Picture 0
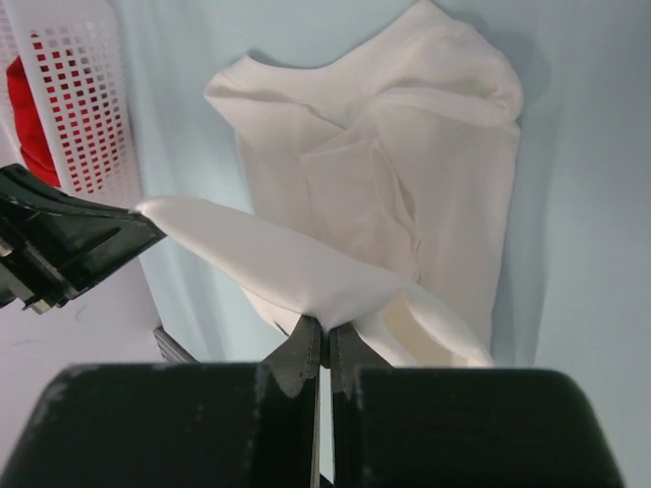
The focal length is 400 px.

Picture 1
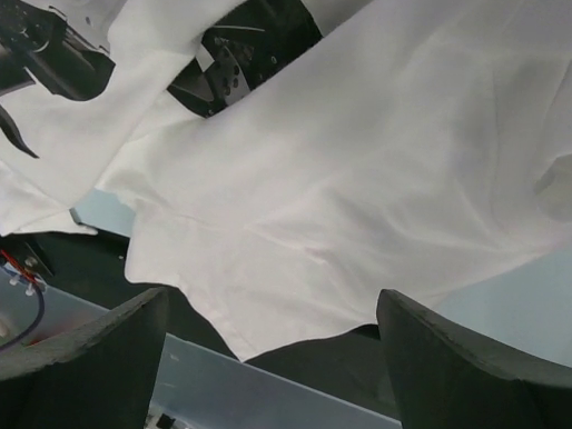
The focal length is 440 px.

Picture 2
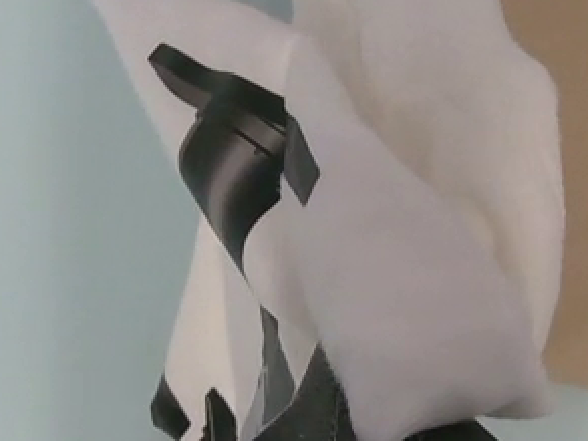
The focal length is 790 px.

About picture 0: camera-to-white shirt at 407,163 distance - 9.7 in
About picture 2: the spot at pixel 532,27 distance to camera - 14.8 in
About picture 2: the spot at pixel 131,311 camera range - 15.2 in
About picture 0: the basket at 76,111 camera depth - 17.3 in
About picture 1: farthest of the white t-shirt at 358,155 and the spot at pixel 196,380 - the spot at pixel 196,380
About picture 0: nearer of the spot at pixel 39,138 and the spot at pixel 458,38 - the spot at pixel 458,38
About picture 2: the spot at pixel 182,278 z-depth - 15.3 in
